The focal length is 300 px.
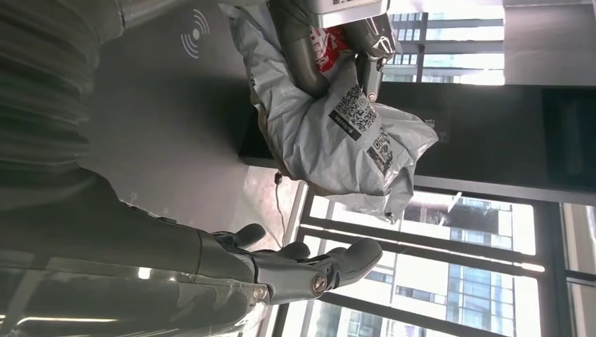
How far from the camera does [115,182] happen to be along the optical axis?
0.26 m

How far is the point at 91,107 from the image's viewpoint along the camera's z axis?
0.752ft
